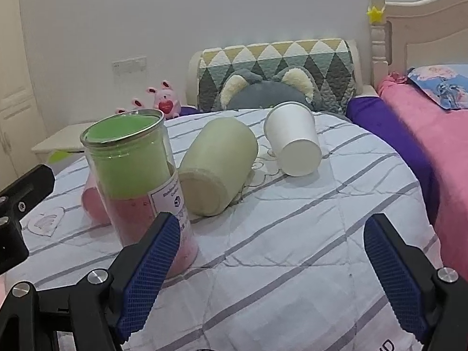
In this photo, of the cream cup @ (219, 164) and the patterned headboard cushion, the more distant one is the patterned headboard cushion.
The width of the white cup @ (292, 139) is 0.059 m.
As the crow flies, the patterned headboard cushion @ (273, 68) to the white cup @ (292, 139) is 0.892 m.
